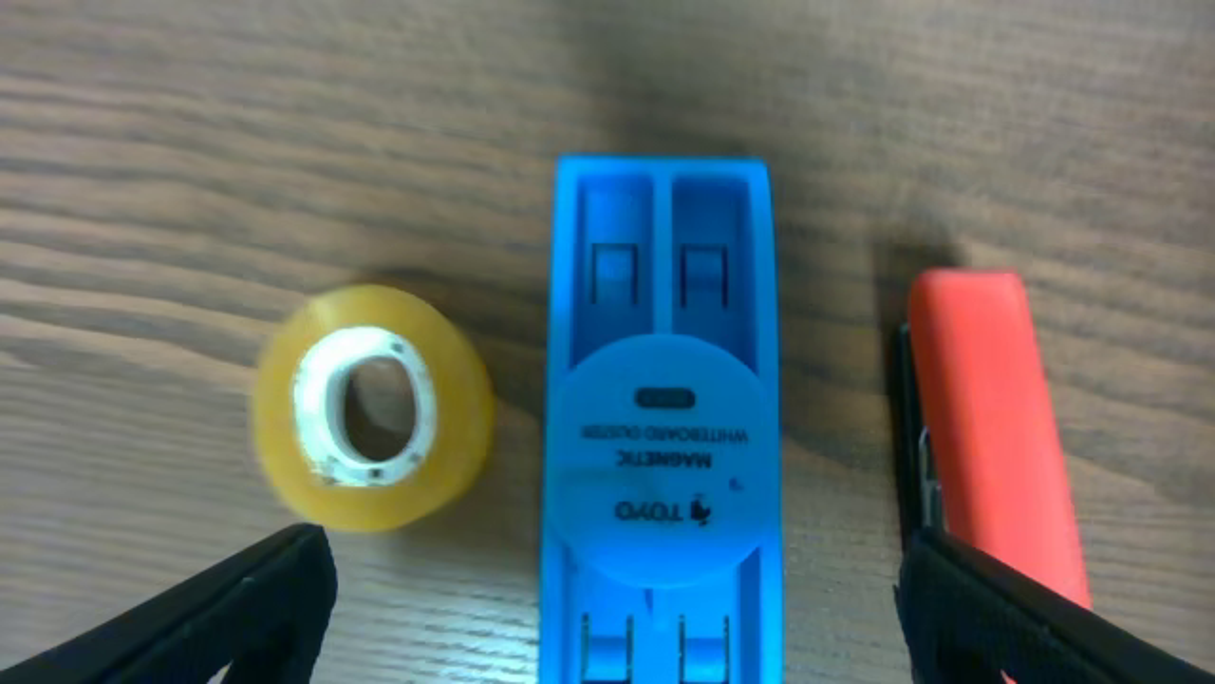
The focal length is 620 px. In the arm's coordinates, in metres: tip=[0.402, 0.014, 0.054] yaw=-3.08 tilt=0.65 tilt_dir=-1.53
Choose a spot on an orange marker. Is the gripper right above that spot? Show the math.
Orange marker: pixel (990, 437)
Where the gripper would land: (603, 535)
Offset right in the picture ~ 0.079 m
Offset up in the picture ~ 0.021 m
Picture right, in the arm's axes = (cos(yaw), sin(yaw)) = (cos(-3.08), sin(-3.08)) = (-0.998, -0.062)
Picture up, in the arm's axes = (-sin(yaw), cos(yaw)) = (0.062, -0.998)
Move = offset right * picture right + offset up * picture up = 0.079 * (-0.998, -0.062) + 0.021 * (0.062, -0.998) = (-0.078, -0.026) m
New position = tip + move = (0.402, 0.014) + (-0.078, -0.026) = (0.324, -0.012) m
Distance to move = sqrt((-0.078)**2 + (-0.026)**2) = 0.082 m
Lined up (within 0.02 m)? 0.082 >= 0.02, so no
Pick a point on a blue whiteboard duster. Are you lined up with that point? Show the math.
Blue whiteboard duster: pixel (661, 437)
Where the gripper would land: (603, 535)
Offset right in the picture ~ 0.012 m
Offset up in the picture ~ 0.020 m
Picture right, in the arm's axes = (cos(yaw), sin(yaw)) = (cos(-3.08), sin(-3.08)) = (-0.998, -0.062)
Picture up, in the arm's axes = (-sin(yaw), cos(yaw)) = (0.062, -0.998)
Move = offset right * picture right + offset up * picture up = 0.012 * (-0.998, -0.062) + 0.020 * (0.062, -0.998) = (-0.011, -0.021) m
New position = tip + move = (0.402, 0.014) + (-0.011, -0.021) = (0.391, -0.007) m
Distance to move = sqrt((-0.011)**2 + (-0.021)**2) = 0.024 m
Lined up (within 0.02 m)? 0.024 >= 0.02, so no
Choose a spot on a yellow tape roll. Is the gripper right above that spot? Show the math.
Yellow tape roll: pixel (373, 403)
Where the gripper would land: (603, 535)
Offset right in the picture ~ -0.060 m
Offset up in the picture ~ 0.030 m
Picture right, in the arm's axes = (cos(yaw), sin(yaw)) = (cos(-3.08), sin(-3.08)) = (-0.998, -0.062)
Picture up, in the arm's axes = (-sin(yaw), cos(yaw)) = (0.062, -0.998)
Move = offset right * picture right + offset up * picture up = -0.060 * (-0.998, -0.062) + 0.030 * (0.062, -0.998) = (0.062, -0.026) m
New position = tip + move = (0.402, 0.014) + (0.062, -0.026) = (0.464, -0.012) m
Distance to move = sqrt(0.062**2 + (-0.026)**2) = 0.067 m
Lined up (within 0.02 m)? 0.067 >= 0.02, so no
